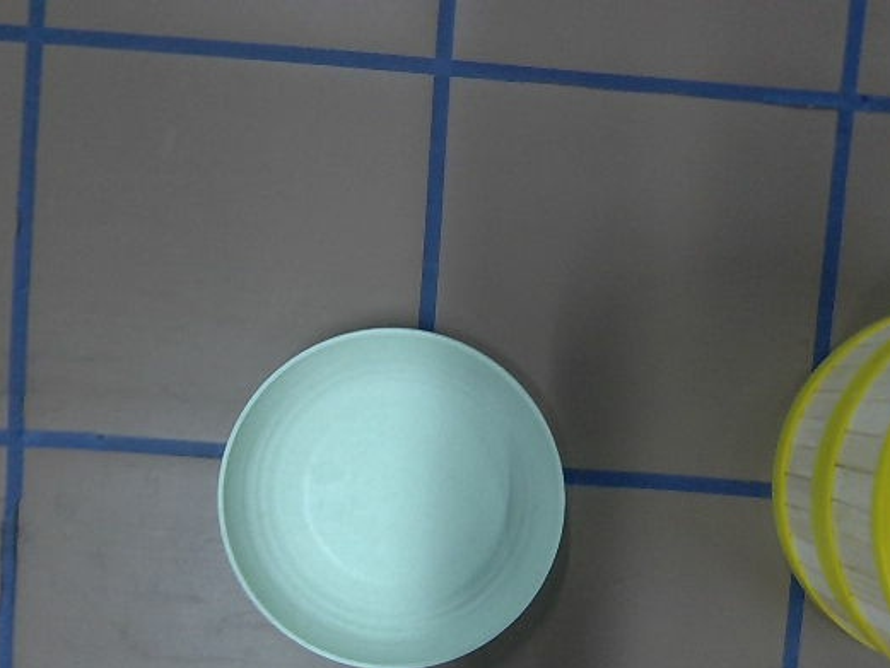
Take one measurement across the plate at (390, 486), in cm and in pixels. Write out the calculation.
True span ≈ 20.1 cm
Edge pixels: (219, 498), (564, 498)
Span in the image = 564 - 219 = 345 px
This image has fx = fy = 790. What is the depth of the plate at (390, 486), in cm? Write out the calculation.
Depth = focal length × true span / span in the image = 790 × 20.1 / 345 = 46.0 cm
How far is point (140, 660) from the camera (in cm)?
48.7
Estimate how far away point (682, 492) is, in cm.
48.7
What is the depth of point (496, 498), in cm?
48.3
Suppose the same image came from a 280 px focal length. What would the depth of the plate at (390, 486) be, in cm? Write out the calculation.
Depth = focal length × true span / span in the image = 280 × 20.1 / 345 = 16.3 cm
